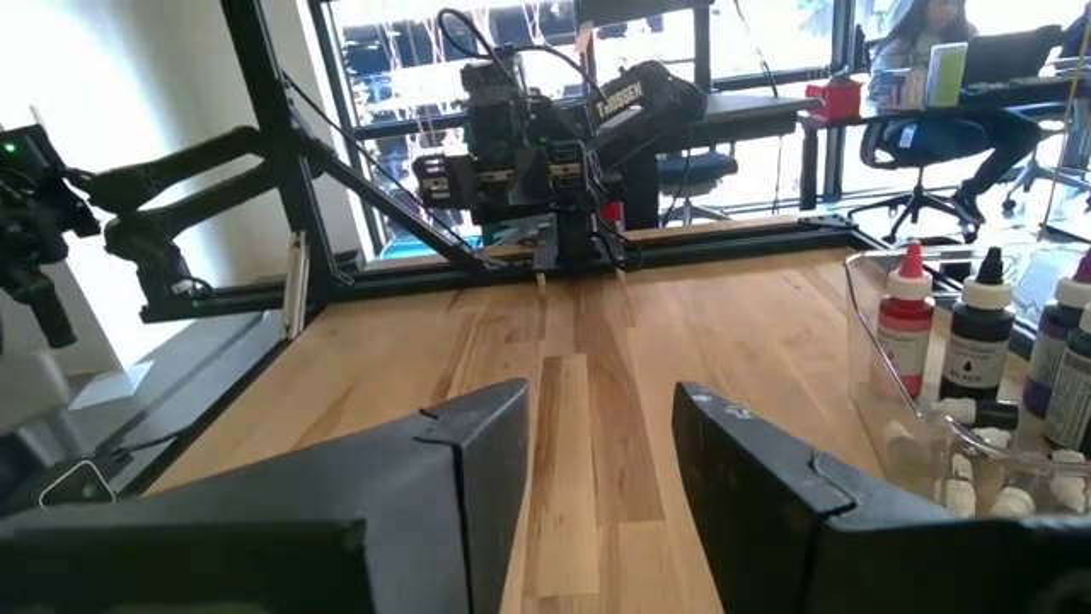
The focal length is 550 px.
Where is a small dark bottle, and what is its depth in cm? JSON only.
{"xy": [982, 318], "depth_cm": 36.5}
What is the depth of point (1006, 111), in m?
2.538
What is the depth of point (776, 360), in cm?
50.0
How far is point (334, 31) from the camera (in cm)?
311.4
